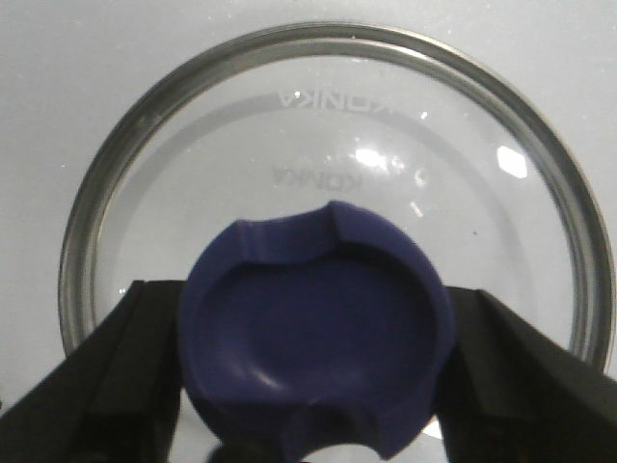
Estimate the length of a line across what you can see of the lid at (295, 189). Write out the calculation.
True size ≈ 17.4 cm
Endpoints: (83, 183), (592, 199)
Size in the image = √((592 - 83)² + (199 - 183)²) = 509 px
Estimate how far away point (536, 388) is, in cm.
7.9
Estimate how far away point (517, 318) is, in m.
0.090
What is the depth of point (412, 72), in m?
0.177
